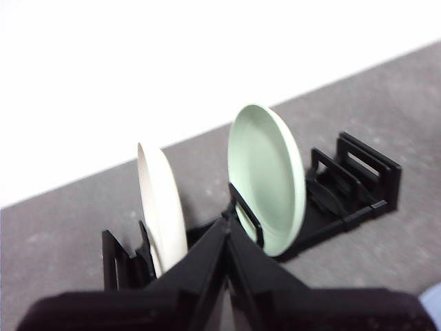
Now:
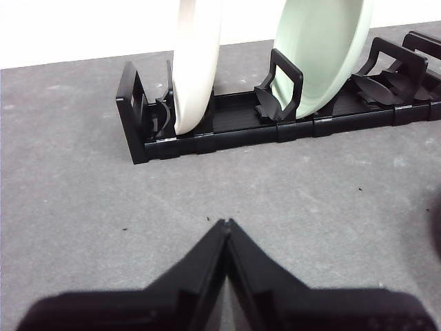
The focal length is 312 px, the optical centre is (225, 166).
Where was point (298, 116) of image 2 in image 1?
[265, 253]
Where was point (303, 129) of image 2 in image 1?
hidden
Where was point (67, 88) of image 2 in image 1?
[46, 237]
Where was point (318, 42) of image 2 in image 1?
[266, 178]
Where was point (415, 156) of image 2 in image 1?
[370, 270]
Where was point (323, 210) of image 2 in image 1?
out of view
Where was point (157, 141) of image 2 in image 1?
hidden
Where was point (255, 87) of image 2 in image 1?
[223, 215]
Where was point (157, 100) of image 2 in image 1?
[137, 252]
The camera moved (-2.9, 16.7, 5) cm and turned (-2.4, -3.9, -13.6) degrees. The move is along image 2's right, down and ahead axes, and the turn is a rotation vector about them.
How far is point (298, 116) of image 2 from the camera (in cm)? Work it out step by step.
In image 1: (265, 253)
Lens distortion: small
Without the rotation = (265, 253) rotated by (2.4, 3.9, 13.6) degrees = (266, 249)
Parallax in y = 249 - 116 = 133 px
Pixels from centre = 249 - 166 = 83 px
Depth = (focal length × move down - pixels from centre × move ahead) / parallax = (312 × 16.7 - 83 × 5) / 133 = (5210.4 - 415) / 133 = 4795.4 / 133 = 36.1 cm
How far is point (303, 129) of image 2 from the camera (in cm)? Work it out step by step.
In image 1: hidden, so can't triangulate
Estimated depth ≈ 36.8 cm
